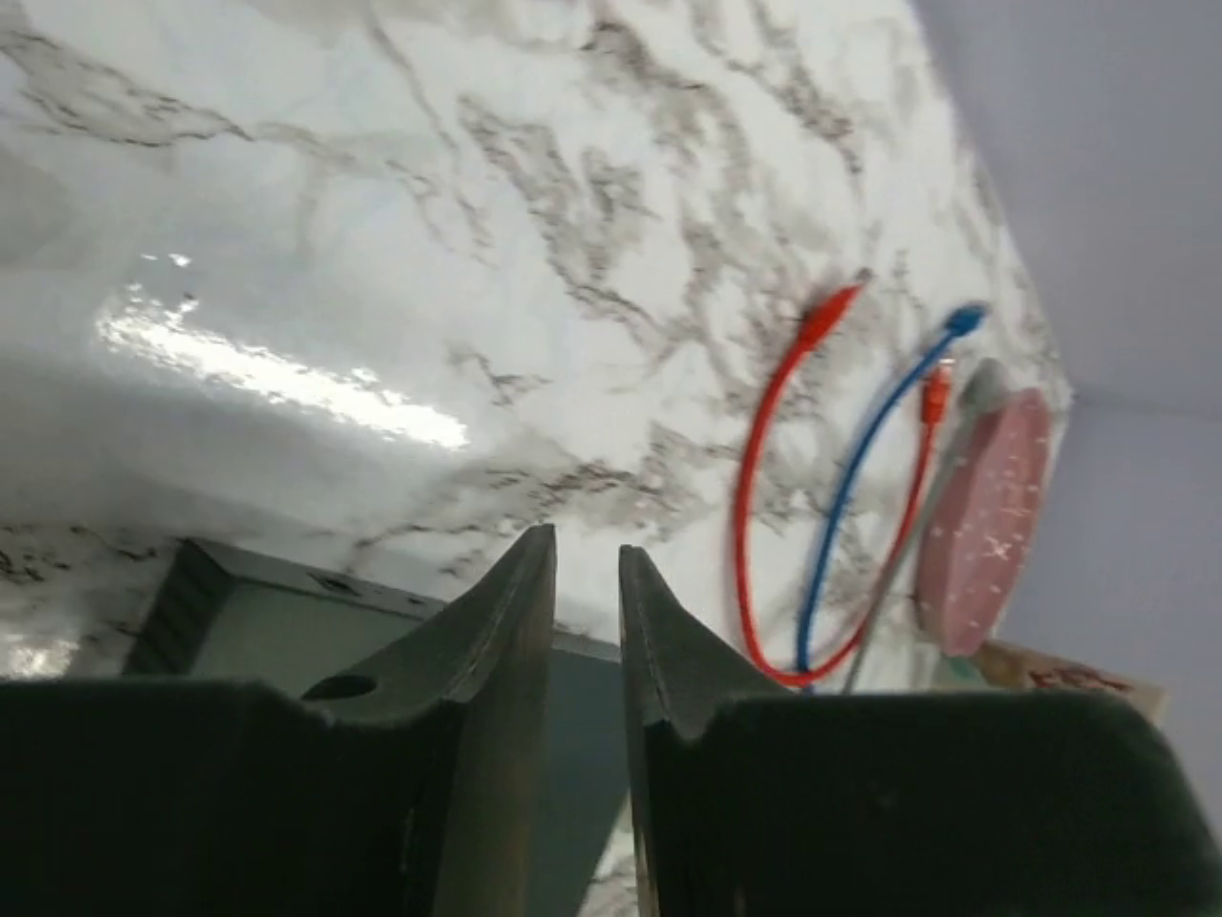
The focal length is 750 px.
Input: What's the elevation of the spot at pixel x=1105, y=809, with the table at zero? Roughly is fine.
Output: 156 mm
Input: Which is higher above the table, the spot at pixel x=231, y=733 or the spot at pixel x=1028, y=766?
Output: the spot at pixel x=1028, y=766
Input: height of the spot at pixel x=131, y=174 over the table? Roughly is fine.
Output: 0 mm
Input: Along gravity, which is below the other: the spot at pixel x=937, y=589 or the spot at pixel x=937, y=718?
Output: the spot at pixel x=937, y=589
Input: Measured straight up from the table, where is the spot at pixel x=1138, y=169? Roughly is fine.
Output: 70 mm
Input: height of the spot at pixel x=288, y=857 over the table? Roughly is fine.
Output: 123 mm
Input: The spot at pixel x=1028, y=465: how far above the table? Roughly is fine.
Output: 16 mm
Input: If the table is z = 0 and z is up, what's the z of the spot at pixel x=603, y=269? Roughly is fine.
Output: 0 mm
